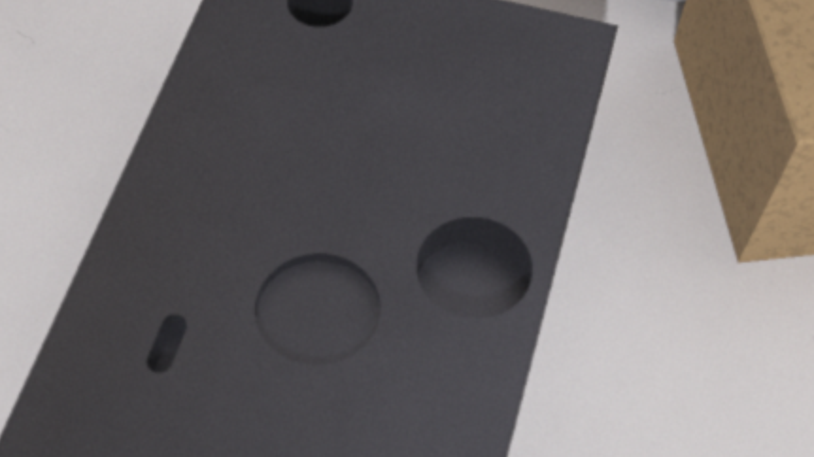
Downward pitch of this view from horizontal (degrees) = 59 degrees
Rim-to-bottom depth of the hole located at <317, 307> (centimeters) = 0.4 centimeters
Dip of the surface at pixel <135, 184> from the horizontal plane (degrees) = 0 degrees
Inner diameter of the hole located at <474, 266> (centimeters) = 2.9 centimeters
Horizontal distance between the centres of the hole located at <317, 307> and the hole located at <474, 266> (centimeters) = 4.0 centimeters
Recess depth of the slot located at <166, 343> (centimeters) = 1.0 centimeters
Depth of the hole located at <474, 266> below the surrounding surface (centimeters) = 1.3 centimeters
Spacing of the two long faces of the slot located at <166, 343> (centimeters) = 0.6 centimeters
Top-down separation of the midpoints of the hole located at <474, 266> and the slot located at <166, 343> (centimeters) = 7.8 centimeters
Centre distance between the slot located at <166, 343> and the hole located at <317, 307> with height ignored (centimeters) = 3.7 centimeters
